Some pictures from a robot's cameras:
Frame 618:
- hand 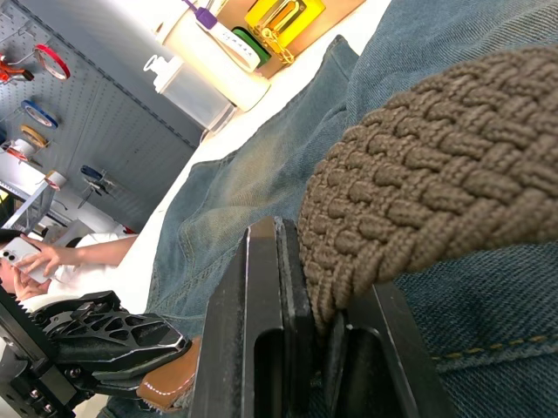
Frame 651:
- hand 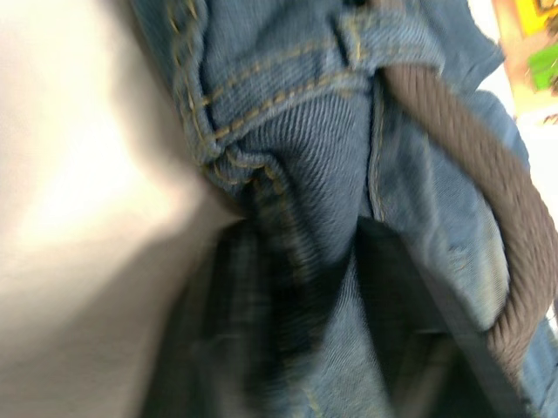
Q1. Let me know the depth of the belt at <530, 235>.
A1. Around 0.077 m

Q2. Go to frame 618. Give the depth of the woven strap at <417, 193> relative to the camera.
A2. Around 0.055 m

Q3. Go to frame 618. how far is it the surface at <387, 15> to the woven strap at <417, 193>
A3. Around 0.264 m

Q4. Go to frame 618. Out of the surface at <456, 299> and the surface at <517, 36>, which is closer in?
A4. The surface at <456, 299>

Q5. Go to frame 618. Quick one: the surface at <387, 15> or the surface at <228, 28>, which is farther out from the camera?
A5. The surface at <228, 28>

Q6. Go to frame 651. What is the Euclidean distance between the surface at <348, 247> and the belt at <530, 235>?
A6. Around 0.041 m

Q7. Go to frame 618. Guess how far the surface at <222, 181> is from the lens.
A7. Around 0.386 m

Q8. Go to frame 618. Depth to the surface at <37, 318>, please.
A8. Around 0.175 m

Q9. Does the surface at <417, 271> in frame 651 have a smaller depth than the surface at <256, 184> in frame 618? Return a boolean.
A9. True

